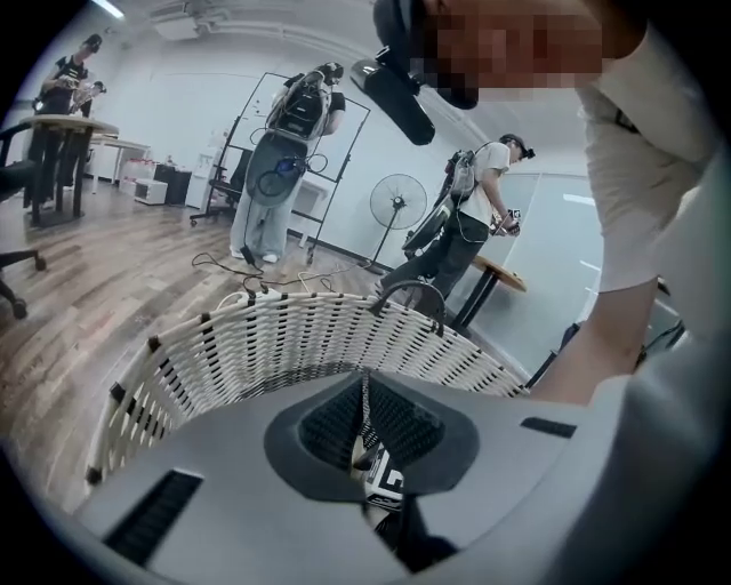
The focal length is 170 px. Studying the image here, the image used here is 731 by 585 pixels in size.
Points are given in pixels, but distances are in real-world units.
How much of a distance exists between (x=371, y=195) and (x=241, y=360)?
8.726 ft

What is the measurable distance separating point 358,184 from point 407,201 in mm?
786

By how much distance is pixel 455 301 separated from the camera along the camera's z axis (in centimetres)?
256.8

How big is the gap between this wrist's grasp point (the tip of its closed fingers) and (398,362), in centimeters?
21.9

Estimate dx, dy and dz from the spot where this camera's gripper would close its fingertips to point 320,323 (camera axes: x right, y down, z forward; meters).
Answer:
(-0.069, -0.005, 0.120)

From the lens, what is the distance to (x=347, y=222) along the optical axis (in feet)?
8.50

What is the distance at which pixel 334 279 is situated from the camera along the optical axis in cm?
152.6

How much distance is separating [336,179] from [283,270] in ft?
3.68

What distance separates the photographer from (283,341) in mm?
198

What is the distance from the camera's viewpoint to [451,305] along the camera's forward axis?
2.61m

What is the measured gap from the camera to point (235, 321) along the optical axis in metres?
0.13

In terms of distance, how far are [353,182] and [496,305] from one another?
2642mm

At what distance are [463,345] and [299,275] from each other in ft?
3.98

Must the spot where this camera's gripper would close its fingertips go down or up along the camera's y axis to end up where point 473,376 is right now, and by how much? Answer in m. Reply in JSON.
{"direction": "down", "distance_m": 0.091}

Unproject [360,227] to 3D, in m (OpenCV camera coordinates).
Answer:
(-0.076, -0.980, 2.680)

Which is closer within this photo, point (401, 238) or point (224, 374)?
point (224, 374)

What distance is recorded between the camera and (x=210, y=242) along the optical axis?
3.451 feet

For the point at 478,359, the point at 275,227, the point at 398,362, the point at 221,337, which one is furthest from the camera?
the point at 275,227

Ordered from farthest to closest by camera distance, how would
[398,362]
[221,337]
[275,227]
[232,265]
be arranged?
[275,227], [232,265], [398,362], [221,337]

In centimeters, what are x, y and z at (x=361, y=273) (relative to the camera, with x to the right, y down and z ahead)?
(-4.5, -18.9, 211.9)

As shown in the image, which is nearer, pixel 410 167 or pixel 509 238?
pixel 509 238

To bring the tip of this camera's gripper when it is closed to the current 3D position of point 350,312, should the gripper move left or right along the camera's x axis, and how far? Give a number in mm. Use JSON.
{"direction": "left", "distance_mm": 30}

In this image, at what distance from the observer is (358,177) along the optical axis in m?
2.35

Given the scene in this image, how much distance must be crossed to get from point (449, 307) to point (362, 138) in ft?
9.73

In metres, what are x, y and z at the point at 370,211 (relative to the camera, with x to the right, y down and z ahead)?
(0.087, -1.224, 2.605)

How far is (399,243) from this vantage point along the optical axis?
9.749 ft
